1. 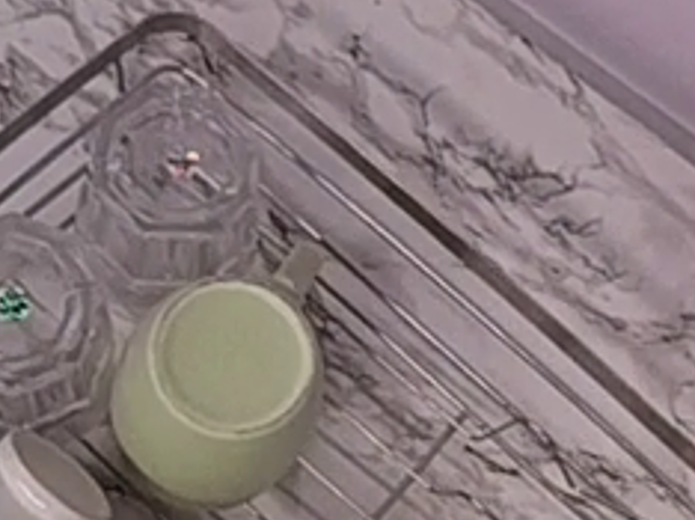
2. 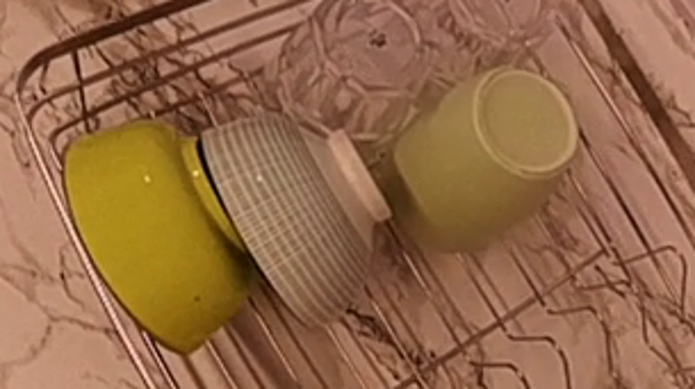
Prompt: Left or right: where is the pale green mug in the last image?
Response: right

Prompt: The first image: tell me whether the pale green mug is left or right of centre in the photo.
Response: left

